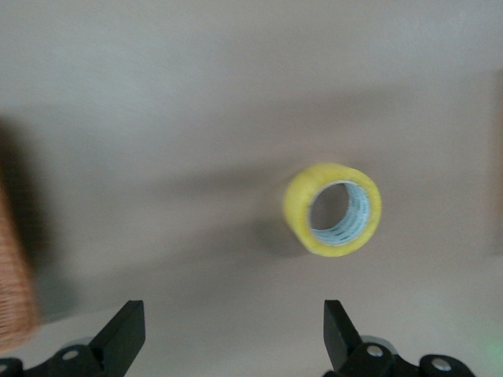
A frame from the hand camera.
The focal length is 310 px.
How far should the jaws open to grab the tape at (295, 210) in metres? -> 0.111 m.
